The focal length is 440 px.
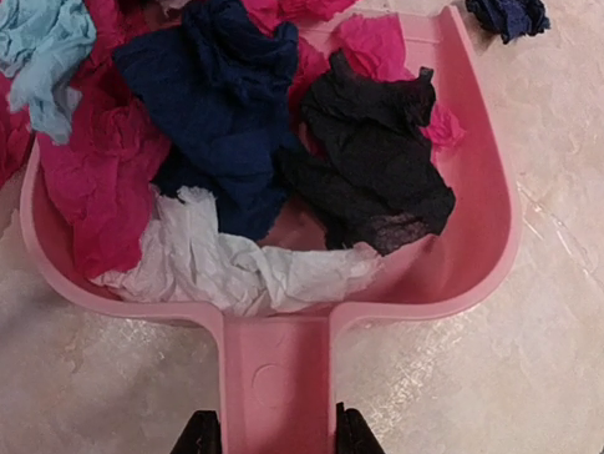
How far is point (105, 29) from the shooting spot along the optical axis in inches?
4.29

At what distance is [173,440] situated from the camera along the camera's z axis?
0.386ft

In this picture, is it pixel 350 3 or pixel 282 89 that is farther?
pixel 350 3

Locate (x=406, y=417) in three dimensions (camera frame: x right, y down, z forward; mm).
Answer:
(34, 60, 128)

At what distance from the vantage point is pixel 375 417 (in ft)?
0.42

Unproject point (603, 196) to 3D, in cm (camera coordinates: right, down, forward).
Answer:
(12.9, -1.2, 15.7)

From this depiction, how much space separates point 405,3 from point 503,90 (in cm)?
5.5

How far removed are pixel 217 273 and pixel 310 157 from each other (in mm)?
40

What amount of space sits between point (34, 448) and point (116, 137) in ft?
0.33

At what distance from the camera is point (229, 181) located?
0.11m

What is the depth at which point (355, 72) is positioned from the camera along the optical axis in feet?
0.41

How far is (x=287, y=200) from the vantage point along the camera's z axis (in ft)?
0.40

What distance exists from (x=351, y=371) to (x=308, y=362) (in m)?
0.04

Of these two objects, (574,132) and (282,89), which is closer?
(282,89)

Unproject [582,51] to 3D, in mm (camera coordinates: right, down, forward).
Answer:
(141, -84, 176)

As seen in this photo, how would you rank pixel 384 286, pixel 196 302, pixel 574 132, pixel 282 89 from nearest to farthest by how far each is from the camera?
pixel 196 302, pixel 282 89, pixel 384 286, pixel 574 132

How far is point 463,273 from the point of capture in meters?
0.12

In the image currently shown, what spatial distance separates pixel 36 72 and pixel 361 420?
0.375 feet

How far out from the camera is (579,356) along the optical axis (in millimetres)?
140

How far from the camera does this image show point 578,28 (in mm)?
180

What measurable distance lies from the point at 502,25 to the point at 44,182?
0.17 m

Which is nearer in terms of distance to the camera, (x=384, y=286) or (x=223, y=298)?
(x=223, y=298)

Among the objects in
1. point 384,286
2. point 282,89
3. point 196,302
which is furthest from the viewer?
point 384,286
